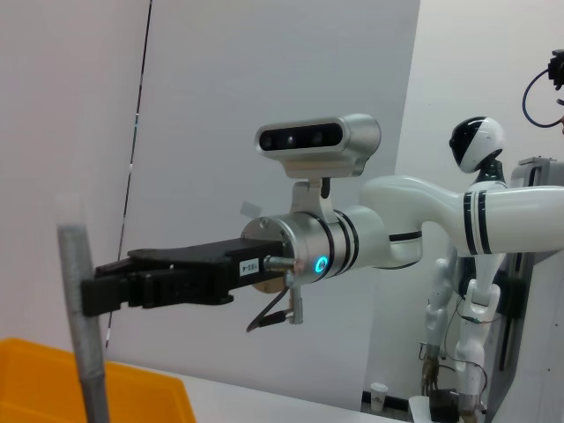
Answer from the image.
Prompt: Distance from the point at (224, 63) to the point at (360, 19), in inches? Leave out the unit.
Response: 8.3

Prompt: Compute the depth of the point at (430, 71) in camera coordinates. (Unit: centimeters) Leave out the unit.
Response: 253.2

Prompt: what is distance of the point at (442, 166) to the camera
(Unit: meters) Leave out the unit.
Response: 2.535

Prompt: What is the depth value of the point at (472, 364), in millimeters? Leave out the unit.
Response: 1780

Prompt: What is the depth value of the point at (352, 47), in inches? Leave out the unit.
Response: 31.0

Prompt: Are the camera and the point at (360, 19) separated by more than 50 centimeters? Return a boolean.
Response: true

